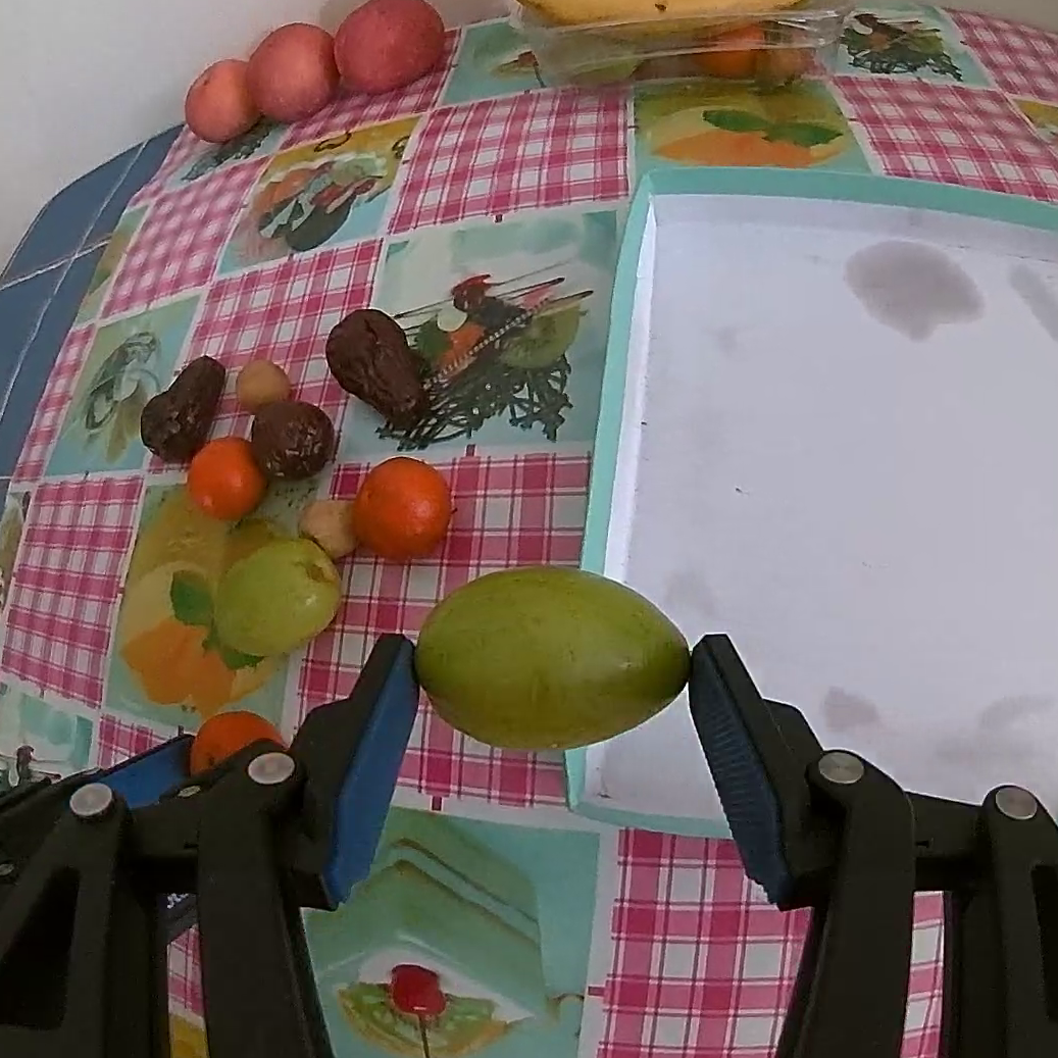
[INFO] the orange at (400, 507) measured width (centimeters): 3.3
[INFO] closer to viewer the orange at (400, 507) vs the green fruit at (542, 654): green fruit
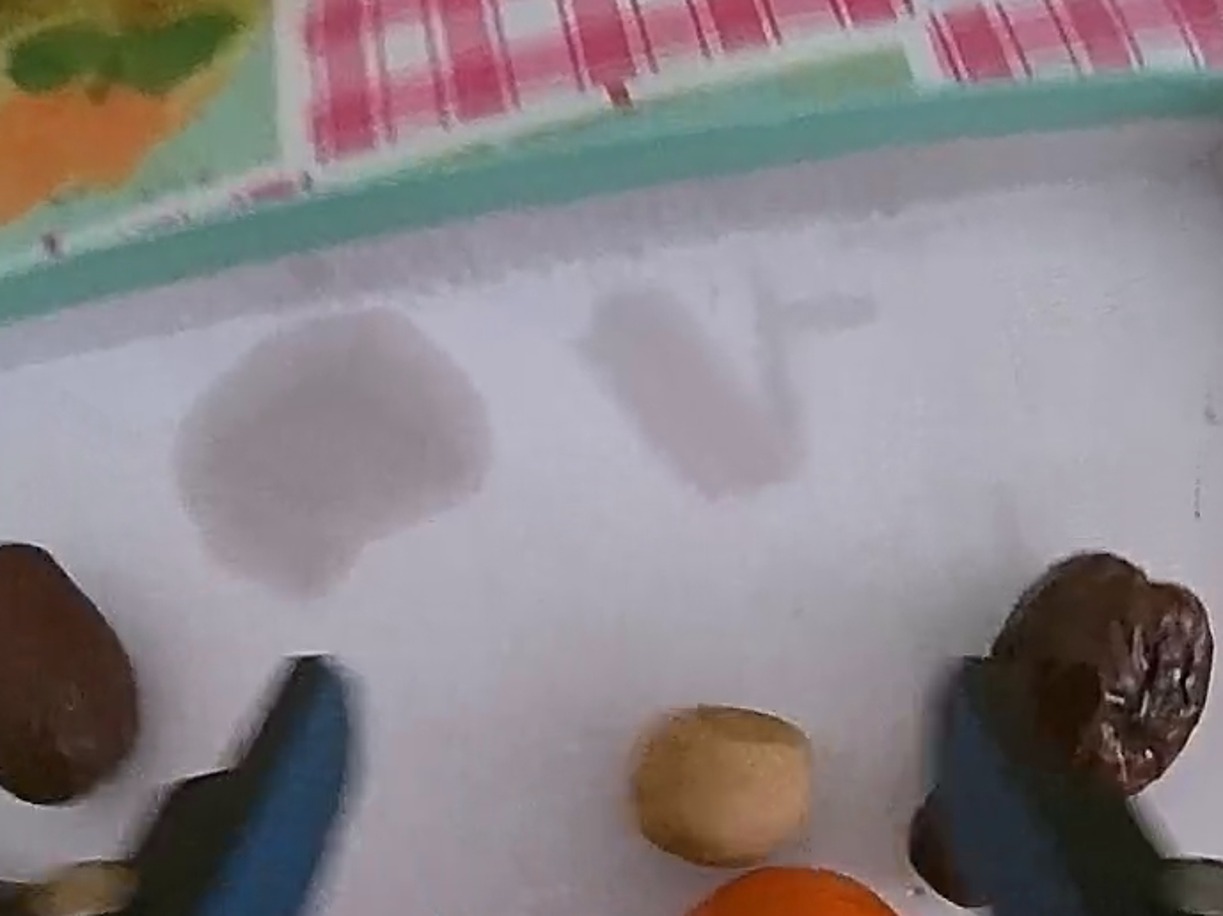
[INFO] the small tan round fruit at (714, 774) measured width (centimeters): 2.5
[INFO] closer to viewer the small tan round fruit at (714, 774) vs the white tray at (794, 414): small tan round fruit
